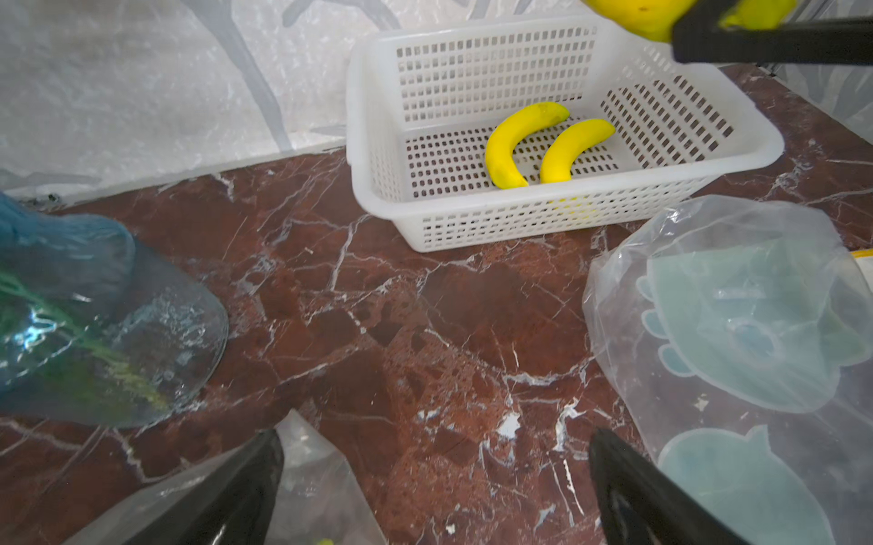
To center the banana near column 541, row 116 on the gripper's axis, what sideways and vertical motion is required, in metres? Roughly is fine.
Move the gripper 0.14 m right and 0.08 m up.
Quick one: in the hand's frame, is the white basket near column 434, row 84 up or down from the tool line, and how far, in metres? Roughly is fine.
Shift 0.11 m up.
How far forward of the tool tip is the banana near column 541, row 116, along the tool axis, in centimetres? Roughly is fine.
Around 37 cm forward.
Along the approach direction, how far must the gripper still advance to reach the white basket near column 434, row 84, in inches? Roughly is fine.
15 in.
